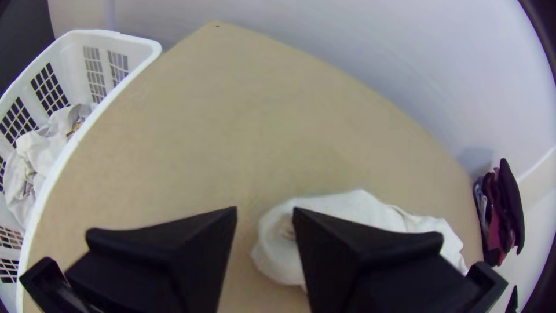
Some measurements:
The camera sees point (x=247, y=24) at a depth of 383 millimetres.
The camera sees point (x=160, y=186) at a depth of 171 millimetres.
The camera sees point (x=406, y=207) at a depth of 245 millimetres.
